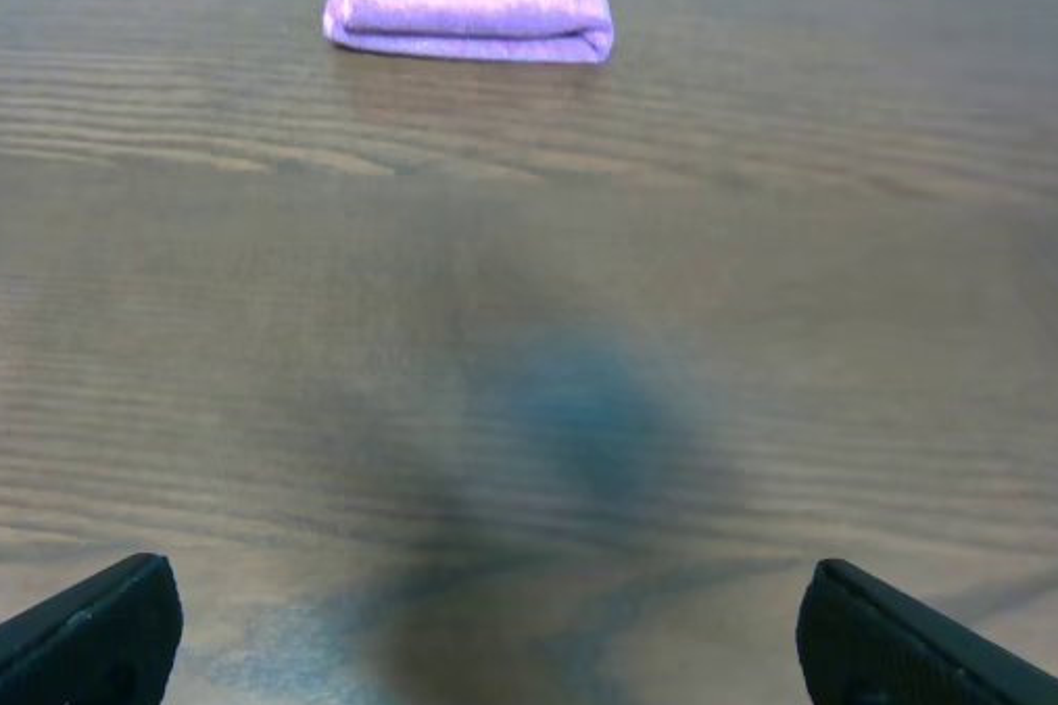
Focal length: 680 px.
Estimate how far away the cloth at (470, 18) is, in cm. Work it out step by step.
Actual size ~ 15.3 cm
Opposite edges: (324, 18), (610, 18)
Size in the image = 610 - 324 = 286 px
Distance = focal length * actual size / size in the image = 680 * 15.3 / 286 = 36.4 cm
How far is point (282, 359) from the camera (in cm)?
28.1
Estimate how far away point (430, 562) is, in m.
0.25
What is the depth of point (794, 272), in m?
0.31
